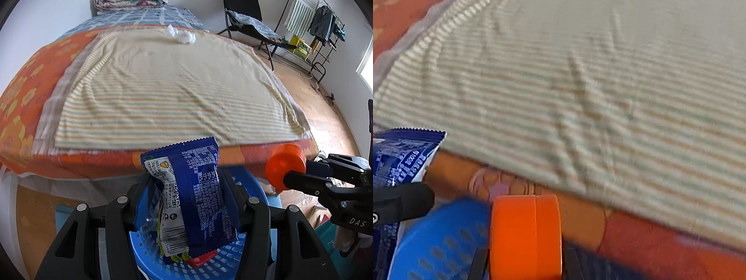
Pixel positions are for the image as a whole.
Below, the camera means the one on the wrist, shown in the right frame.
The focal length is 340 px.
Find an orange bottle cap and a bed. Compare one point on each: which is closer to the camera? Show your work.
Orange bottle cap: at (526, 252), depth ≈ 10.5 cm
Bed: at (642, 44), depth ≈ 27.7 cm
Comparison: 10.5 < 27.7
Closer: orange bottle cap
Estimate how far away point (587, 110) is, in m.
0.25
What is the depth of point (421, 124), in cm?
30.1
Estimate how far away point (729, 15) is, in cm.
27.4
